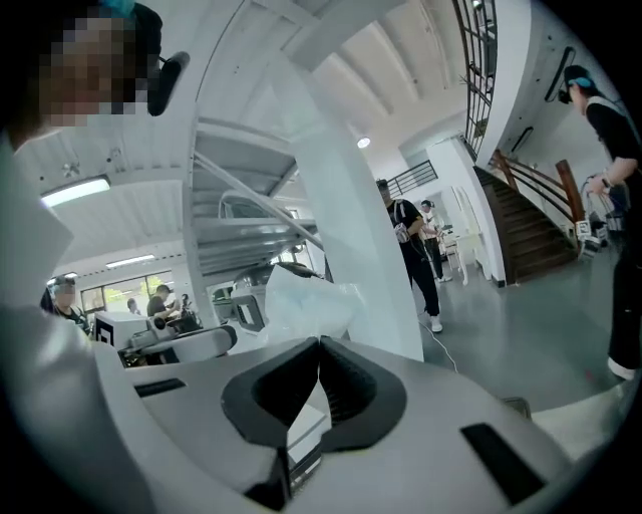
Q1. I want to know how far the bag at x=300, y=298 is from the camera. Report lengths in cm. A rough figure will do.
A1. Approximately 13 cm.

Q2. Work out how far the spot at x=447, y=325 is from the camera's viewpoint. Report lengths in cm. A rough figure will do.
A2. Roughly 120 cm.

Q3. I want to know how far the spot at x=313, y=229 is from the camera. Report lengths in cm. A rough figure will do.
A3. It's roughly 74 cm from the lens.

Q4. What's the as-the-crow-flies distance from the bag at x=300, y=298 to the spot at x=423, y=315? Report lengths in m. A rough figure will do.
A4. Estimated: 2.00 m.

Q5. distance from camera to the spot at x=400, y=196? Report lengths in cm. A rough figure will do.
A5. 459 cm, roughly.

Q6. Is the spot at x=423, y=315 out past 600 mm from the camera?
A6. Yep

